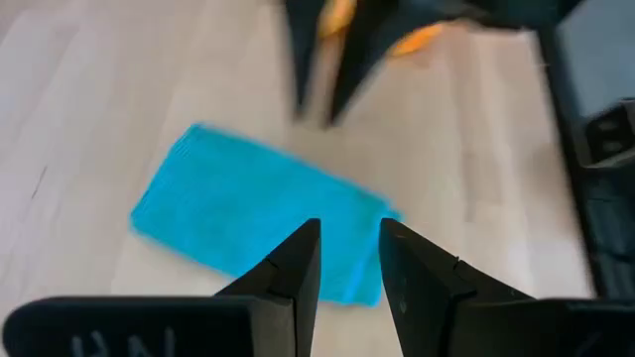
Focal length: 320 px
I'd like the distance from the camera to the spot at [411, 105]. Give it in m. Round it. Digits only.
0.28
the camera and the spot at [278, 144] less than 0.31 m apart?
Yep.
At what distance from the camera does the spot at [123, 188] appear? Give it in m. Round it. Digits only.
0.22
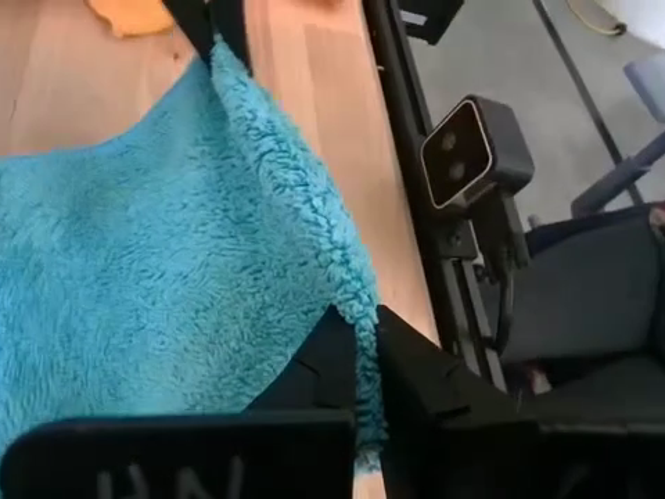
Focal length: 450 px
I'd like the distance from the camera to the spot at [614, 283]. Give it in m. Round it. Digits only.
0.63
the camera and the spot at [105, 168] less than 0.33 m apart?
Yep.
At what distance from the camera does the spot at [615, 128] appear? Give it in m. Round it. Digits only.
1.99
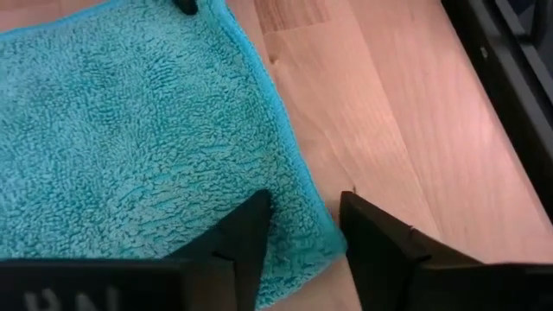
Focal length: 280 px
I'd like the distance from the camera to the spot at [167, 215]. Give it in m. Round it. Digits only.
0.10
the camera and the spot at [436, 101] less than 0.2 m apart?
Yep.
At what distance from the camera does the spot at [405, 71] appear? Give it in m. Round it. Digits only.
0.12
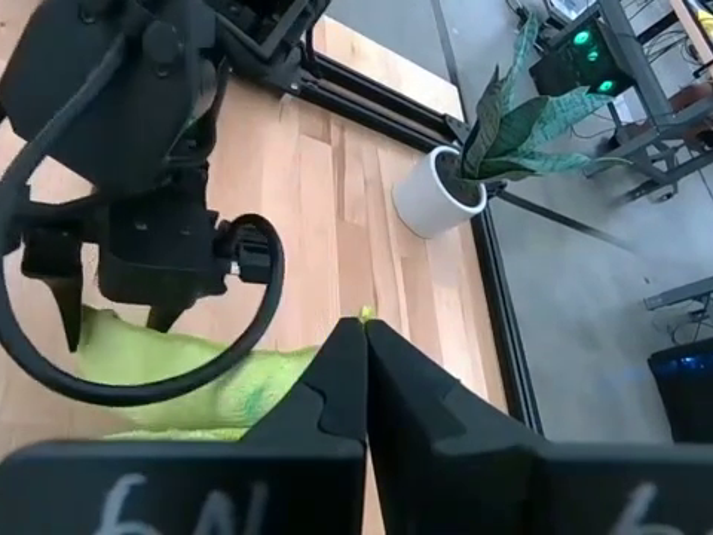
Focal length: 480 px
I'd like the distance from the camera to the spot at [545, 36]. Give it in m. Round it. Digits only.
3.78
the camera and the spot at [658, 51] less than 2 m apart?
Nope.
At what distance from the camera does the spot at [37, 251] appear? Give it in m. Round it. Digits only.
0.23
